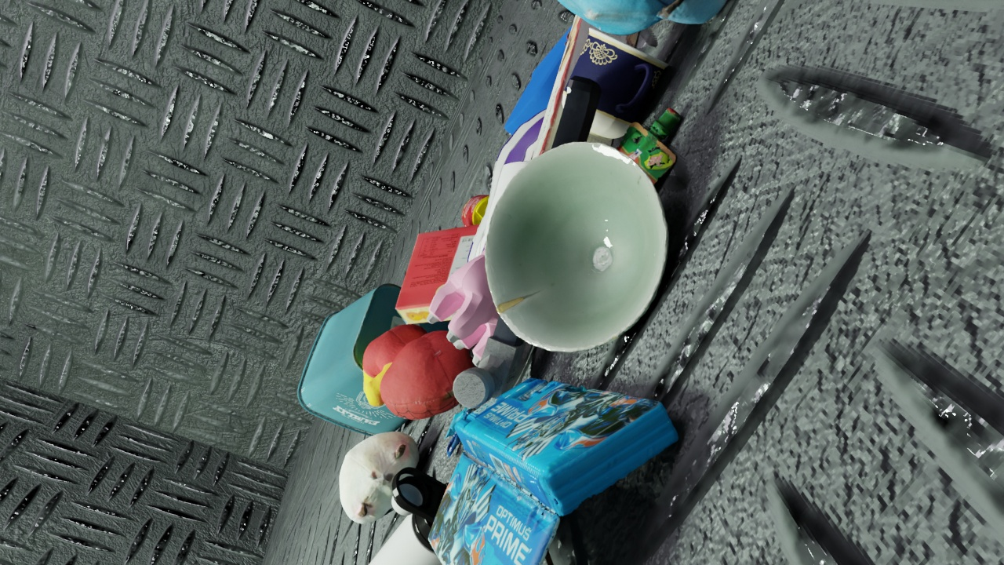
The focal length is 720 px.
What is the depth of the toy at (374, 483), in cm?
103.8
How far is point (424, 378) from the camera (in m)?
0.890
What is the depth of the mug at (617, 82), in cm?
71.1
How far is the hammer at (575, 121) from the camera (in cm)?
68.5
